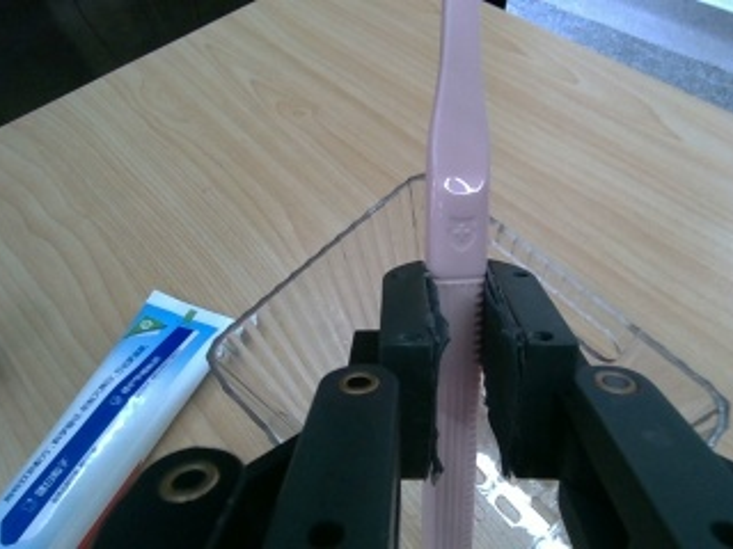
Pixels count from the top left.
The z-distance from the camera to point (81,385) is 27.2 cm.
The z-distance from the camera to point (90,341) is 28.6 cm.
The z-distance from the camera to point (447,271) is 8.9 cm.
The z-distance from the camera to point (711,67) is 120.9 cm.
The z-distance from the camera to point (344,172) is 33.1 cm.
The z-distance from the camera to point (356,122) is 35.8 cm.
